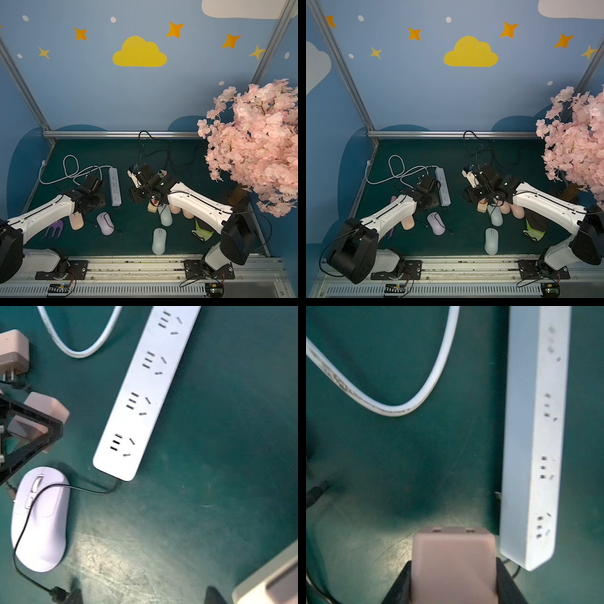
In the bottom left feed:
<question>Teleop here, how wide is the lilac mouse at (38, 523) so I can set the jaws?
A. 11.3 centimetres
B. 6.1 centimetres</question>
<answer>B.</answer>
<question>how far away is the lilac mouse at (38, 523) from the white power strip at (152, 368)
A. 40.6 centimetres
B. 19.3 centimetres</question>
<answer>B.</answer>
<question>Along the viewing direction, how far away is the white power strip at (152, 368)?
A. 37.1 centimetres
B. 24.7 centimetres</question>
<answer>B.</answer>
